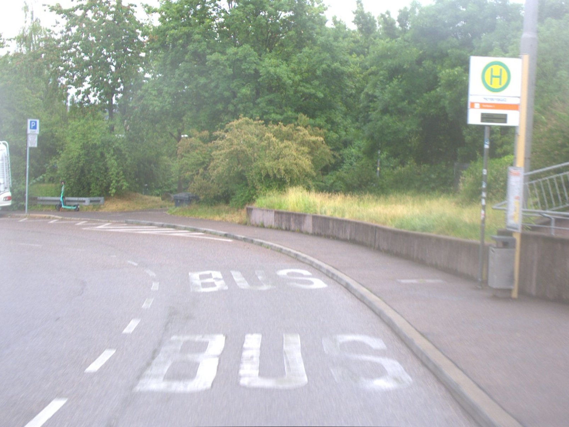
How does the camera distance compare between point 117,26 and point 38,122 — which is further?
point 117,26

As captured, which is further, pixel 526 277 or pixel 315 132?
pixel 315 132

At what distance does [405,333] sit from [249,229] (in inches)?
852

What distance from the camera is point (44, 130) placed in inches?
1891

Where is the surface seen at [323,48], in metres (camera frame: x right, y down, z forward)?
(1.52, -6.30, 46.99)

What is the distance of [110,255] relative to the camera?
28946mm

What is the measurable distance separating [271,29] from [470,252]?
27.0 meters

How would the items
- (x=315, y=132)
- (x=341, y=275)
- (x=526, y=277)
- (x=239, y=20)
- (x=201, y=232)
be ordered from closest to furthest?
1. (x=526, y=277)
2. (x=341, y=275)
3. (x=201, y=232)
4. (x=315, y=132)
5. (x=239, y=20)

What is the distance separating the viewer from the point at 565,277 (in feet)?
54.5

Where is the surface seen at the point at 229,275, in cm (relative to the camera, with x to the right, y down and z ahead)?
(-101, 114, 2269)

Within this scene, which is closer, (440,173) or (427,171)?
(440,173)

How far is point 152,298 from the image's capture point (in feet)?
60.3

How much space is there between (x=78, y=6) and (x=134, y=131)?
253 inches

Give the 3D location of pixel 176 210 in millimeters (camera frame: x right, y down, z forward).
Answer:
(-4037, -114, 45478)

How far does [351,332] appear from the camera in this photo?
1407 centimetres

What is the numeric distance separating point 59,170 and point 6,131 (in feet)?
12.0

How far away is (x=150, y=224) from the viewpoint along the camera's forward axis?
4016cm

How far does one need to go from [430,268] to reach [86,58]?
32979mm

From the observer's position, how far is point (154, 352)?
1222cm

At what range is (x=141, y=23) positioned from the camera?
52.5 meters

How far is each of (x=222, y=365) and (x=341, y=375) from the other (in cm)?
118

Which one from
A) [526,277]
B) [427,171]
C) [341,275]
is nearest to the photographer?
[526,277]

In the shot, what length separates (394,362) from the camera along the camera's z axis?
11.5 m
